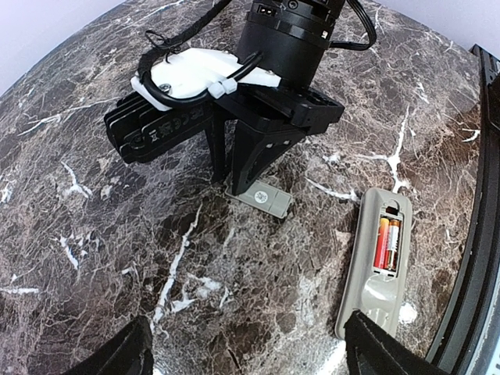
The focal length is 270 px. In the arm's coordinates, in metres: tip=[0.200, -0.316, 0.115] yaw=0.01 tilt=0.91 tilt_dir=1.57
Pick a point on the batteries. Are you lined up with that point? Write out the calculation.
Batteries: at (387, 244)
Spot straight below the gripper: (248, 325)
Gap right in the picture ≈ 0.112 m
Gap up in the picture ≈ 0.053 m
Picture right, in the arm's axes = (cos(yaw), sin(yaw)) = (cos(0.01), sin(0.01)) = (1.000, 0.010)
Picture up, in the arm's axes = (-sin(yaw), cos(yaw)) = (-0.010, 1.000)
Move = gap right × picture right + gap up × picture up = 0.112 × (1.000, 0.010) + 0.053 × (-0.010, 1.000) = (0.111, 0.054) m
Goal = tip + move = (0.200, -0.316) + (0.111, 0.054) = (0.311, -0.262) m
Distance to move = √(0.111² + 0.054²) = 0.123 m
Lined up (within 0.02 m)? 0.123 ≥ 0.02, so no
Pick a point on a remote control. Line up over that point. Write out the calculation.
Remote control: at (374, 293)
Spot straight below the gripper: (248, 325)
Gap right in the picture ≈ 0.093 m
Gap up in the picture ≈ 0.016 m
Picture right, in the arm's axes = (cos(yaw), sin(yaw)) = (cos(0.01), sin(0.01)) = (1.000, 0.010)
Picture up, in the arm's axes = (-sin(yaw), cos(yaw)) = (-0.010, 1.000)
Move = gap right × picture right + gap up × picture up = 0.093 × (1.000, 0.010) + 0.016 × (-0.010, 1.000) = (0.093, 0.017) m
Goal = tip + move = (0.200, -0.316) + (0.093, 0.017) = (0.293, -0.299) m
Distance to move = √(0.093² + 0.017²) = 0.095 m
Lined up before the move (within 0.02 m)? 0.095 ≥ 0.02, so no
